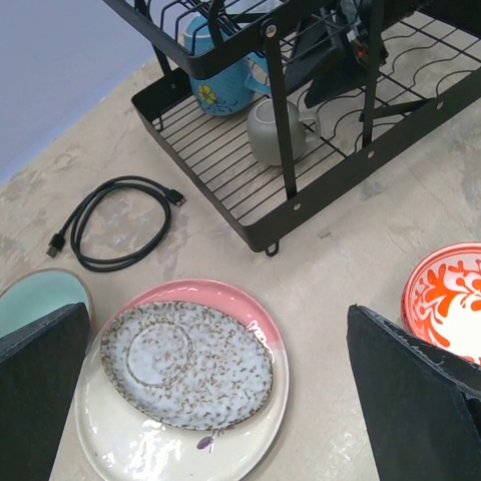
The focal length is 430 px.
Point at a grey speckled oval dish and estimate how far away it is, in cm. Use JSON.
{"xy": [185, 361], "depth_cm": 41.3}
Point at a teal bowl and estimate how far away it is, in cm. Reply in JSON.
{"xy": [49, 290], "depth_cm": 45.0}
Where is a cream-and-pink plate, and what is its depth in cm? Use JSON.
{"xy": [138, 448], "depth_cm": 38.5}
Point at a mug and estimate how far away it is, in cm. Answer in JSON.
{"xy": [262, 132], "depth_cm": 47.6}
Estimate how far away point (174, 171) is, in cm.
56.9
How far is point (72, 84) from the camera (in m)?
0.658
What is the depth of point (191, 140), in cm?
58.3
